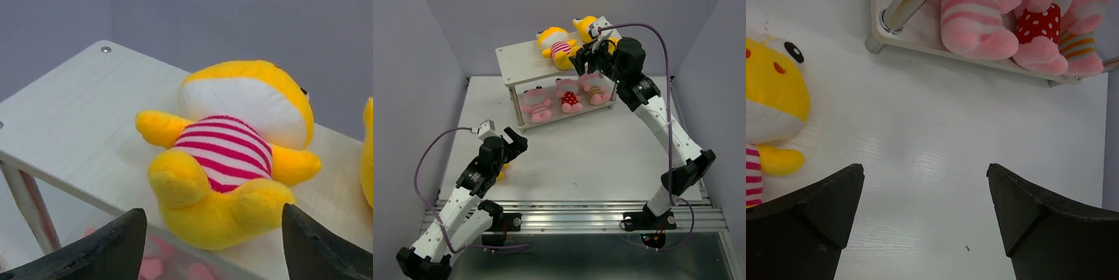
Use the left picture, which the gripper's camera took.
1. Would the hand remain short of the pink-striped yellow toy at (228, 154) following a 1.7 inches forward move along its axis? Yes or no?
yes
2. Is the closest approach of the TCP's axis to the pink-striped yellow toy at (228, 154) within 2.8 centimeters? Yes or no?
no
